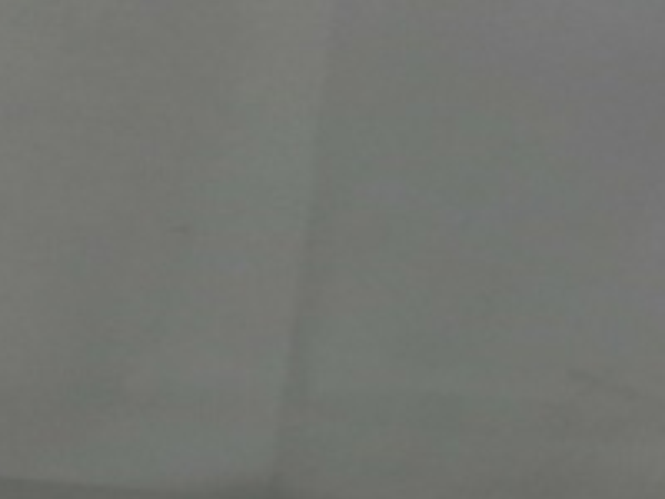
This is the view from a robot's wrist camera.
1. Give the depth of pixel (144,344) relative to the camera. In m, please. Format: JSON
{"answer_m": 0.552}
2. pixel (68,151) further than 1 metre from cam
Format: JSON
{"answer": false}
3. What's the range from the camera to pixel (430,101) in m? Format: JSON
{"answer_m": 0.509}
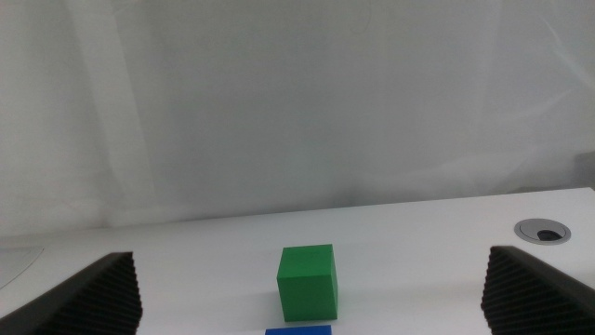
4. Give the depth of pixel (121,179) relative to the camera. In m, please. Format: JSON
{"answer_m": 0.613}
5. pixel (131,20) further than 0.3 metres from cam
Format: JSON
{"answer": true}
6. What's the range from the camera to pixel (580,229) in m? Format: JSON
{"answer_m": 0.475}
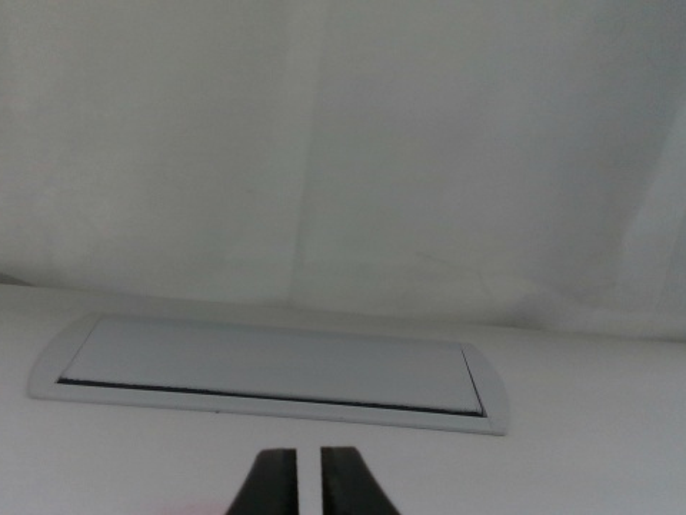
7. Give the depth of pixel (539,112) relative to the camera. In m, please. Format: JSON
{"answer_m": 0.498}
8. pixel (113,385) further than 0.8 metres from cam
Format: JSON
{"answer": false}
9. What's the range from the camera to pixel (446,338) in m? Format: JSON
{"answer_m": 0.547}
